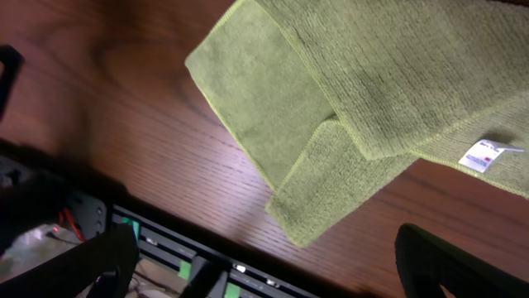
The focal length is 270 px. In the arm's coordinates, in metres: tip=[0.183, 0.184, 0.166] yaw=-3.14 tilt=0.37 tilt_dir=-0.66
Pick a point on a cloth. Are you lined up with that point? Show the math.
Cloth: pixel (353, 87)
Spot straight below the gripper: (315, 151)
Error right in the image ≈ 0.030 m
Error up in the image ≈ 0.059 m
Image right, in the arm's axes = (cos(yaw), sin(yaw)) = (cos(-3.14), sin(-3.14)) = (-1.000, -0.002)
Image up, in the arm's axes = (-sin(yaw), cos(yaw)) = (0.002, -1.000)
Move = error right × image right + error up × image up = 0.030 × (-1.000, -0.002) + 0.059 × (0.002, -1.000) = (-0.030, -0.059) m
Goal = tip + move = (0.183, 0.184) + (-0.030, -0.059) = (0.153, 0.125) m
Distance to move = √((-0.030)² + (-0.059)²) = 0.066 m
Lined up (within 0.02 m)? 0.066 ≥ 0.02, so no
